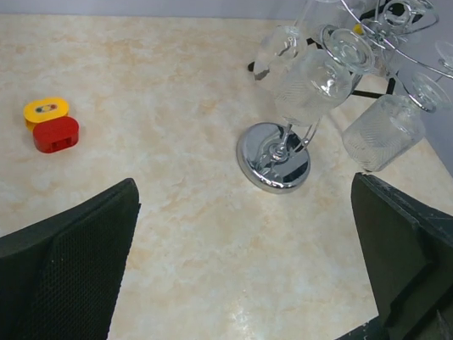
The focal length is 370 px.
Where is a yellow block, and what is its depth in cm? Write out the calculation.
Position in the image: (41, 110)
Edge pixels: (25, 118), (65, 101)
Size in the image = √((65 - 25)² + (118 - 101)²) = 43 px
Actual size ≈ 6.2 cm
Depth = focal length · actual size / size in the image = 370 · 6.2 / 43 = 53.3 cm
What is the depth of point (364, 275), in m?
0.635
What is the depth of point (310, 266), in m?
0.609
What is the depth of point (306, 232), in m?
0.642
